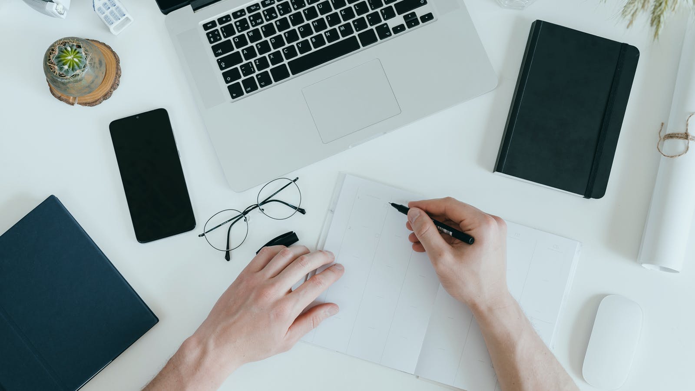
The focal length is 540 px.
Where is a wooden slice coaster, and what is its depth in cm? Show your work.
Location: (104, 86)
Edge pixels: (74, 104), (118, 57)
Span in pixels = √((118 - 74)² + (104 - 57)²) = 64 px
Real span ≈ 7.9 cm
Depth = focal length · real span / span in pixels = 540 · 7.9 / 64 = 66.7 cm
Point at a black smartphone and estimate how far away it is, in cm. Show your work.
Location: (151, 175)
Edge pixels: (137, 114), (167, 236)
Span in pixels = √((167 - 137)² + (236 - 114)²) = 126 px
Real span ≈ 15.5 cm
Depth = focal length · real span / span in pixels = 540 · 15.5 / 126 = 66.4 cm
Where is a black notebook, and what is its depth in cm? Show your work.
Location: (567, 109)
Edge pixels: (549, 186), (585, 33)
Span in pixels = √((585 - 549)² + (186 - 33)²) = 157 px
Real span ≈ 19.4 cm
Depth = focal length · real span / span in pixels = 540 · 19.4 / 157 = 66.7 cm
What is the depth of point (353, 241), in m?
0.66
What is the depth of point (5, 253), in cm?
62.9
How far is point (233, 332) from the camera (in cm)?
62.1
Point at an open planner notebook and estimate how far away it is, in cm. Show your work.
Location: (414, 291)
Edge pixels: (320, 246), (558, 316)
Span in pixels = √((558 - 320)² + (316 - 246)²) = 248 px
Real span ≈ 30.4 cm
Depth = focal length · real span / span in pixels = 540 · 30.4 / 248 = 66.2 cm
